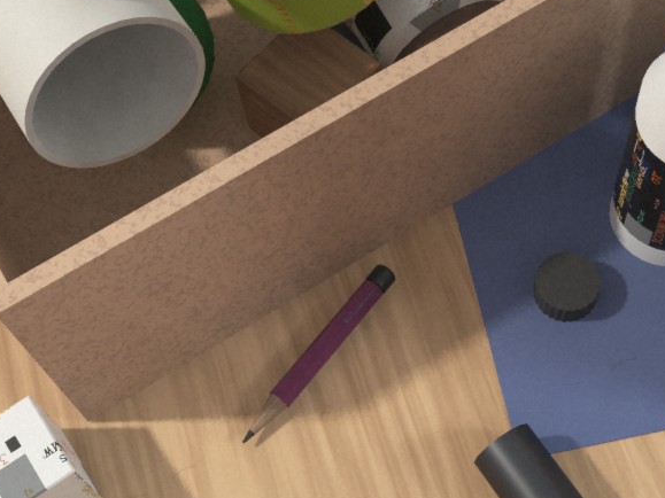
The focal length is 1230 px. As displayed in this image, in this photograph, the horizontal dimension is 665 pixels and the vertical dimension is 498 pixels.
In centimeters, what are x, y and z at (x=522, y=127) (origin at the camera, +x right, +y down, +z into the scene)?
(8.2, -5.2, 53.1)

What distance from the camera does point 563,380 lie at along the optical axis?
0.515 meters

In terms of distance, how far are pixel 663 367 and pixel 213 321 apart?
7.45 inches

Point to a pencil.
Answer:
[323, 347]

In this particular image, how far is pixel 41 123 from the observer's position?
1.571ft

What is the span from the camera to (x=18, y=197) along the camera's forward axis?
57.1 centimetres

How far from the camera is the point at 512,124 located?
1.716 feet

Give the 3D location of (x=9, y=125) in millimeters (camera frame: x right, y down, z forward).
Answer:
(-154, -59, 588)

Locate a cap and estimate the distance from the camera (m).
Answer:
(566,286), 0.519 m

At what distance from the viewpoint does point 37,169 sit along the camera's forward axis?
577 millimetres

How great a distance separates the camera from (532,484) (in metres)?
0.471

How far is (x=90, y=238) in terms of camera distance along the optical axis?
42.6 centimetres

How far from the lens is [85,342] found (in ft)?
1.532

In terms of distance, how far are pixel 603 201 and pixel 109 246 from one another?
0.235 m
